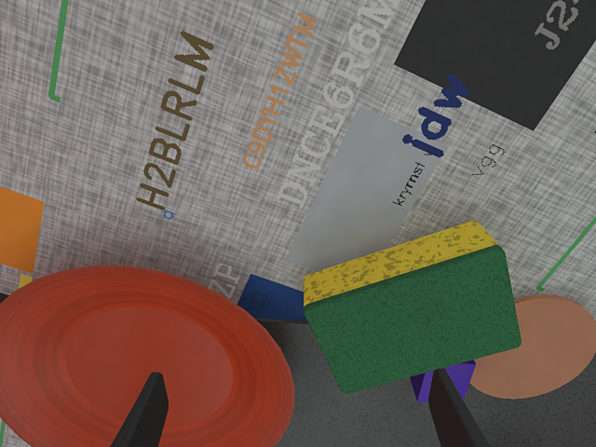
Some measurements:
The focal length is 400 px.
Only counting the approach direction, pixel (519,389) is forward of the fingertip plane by eleven centimetres.
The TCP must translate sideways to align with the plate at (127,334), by eleven centimetres to the left.
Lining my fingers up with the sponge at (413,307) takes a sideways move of six centimetres to the right.
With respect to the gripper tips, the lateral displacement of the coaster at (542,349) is seventeen centimetres to the right.
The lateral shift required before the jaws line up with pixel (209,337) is six centimetres to the left.
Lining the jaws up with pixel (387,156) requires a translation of five centimetres to the right and four centimetres up.
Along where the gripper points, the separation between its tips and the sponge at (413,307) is eight centimetres.
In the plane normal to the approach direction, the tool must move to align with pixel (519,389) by sixteen centimetres to the right and fourteen centimetres down.
